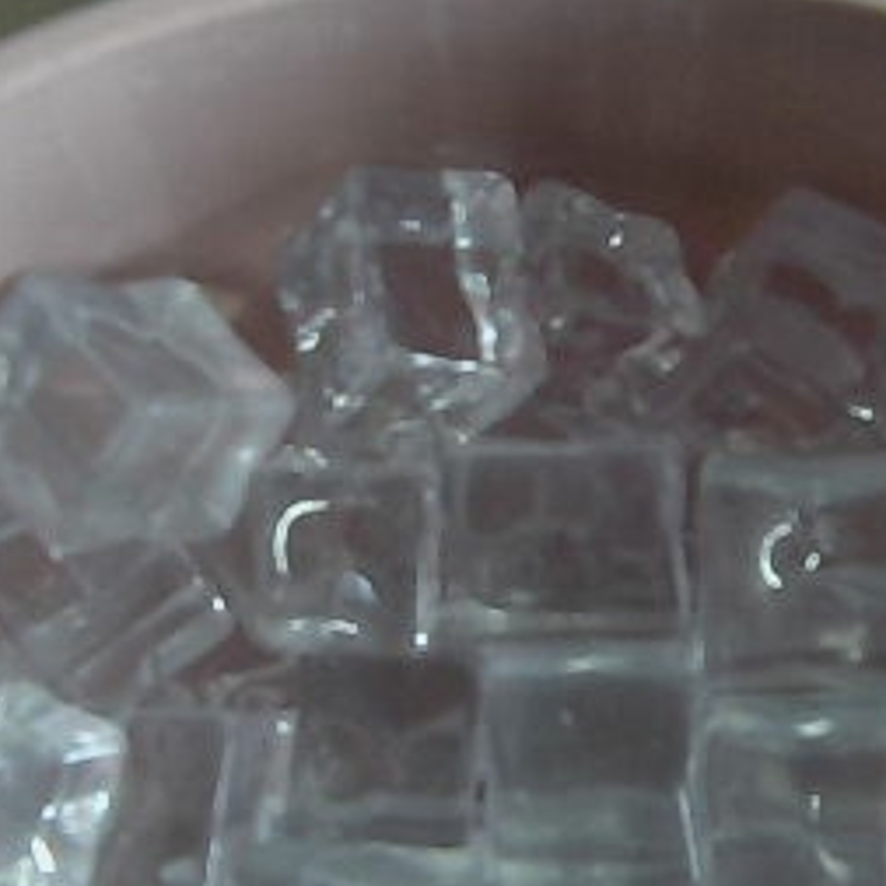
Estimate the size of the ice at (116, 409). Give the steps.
Real size ≈ 3.1 cm
Edge pixels: (4, 296), (229, 522)
Size in pixels = √((229 − 4)² + (522 − 296)²) = 319 px
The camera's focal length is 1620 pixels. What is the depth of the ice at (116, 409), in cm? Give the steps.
Distance = focal length × real size / size in pixels = 1620 × 3.1 / 319 = 15.7 cm
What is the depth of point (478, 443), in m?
0.17
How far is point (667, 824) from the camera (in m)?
0.16
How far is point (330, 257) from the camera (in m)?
0.17
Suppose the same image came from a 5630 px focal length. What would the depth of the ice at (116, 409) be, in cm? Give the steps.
Distance = focal length × real size / size in pixels = 5630 × 3.1 / 319 = 54.7 cm
